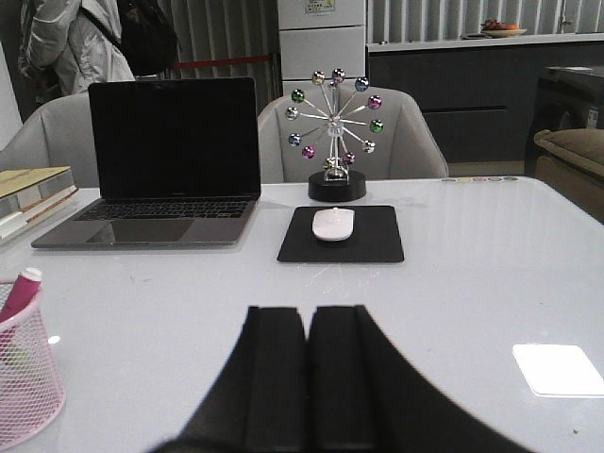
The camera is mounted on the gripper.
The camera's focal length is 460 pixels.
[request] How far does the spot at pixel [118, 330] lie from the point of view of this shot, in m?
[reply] 0.475m
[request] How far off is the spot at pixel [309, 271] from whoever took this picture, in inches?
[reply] 22.6in
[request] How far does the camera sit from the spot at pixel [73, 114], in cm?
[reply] 124.0cm
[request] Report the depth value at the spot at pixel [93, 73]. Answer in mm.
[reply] 1815mm
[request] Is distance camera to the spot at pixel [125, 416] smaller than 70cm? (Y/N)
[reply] Y
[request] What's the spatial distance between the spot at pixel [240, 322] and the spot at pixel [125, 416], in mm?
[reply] 143mm
